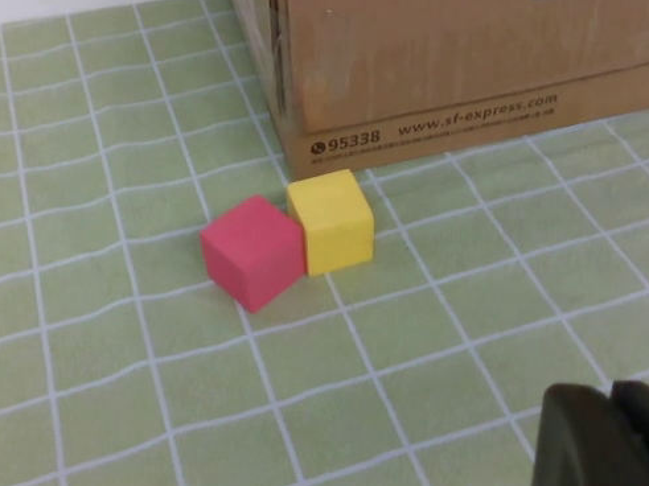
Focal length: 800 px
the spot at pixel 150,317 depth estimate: 0.403 m
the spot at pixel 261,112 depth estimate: 0.514 m
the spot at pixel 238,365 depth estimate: 0.383 m
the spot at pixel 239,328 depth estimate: 0.398 m
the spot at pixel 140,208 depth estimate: 0.457 m
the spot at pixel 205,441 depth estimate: 0.356 m
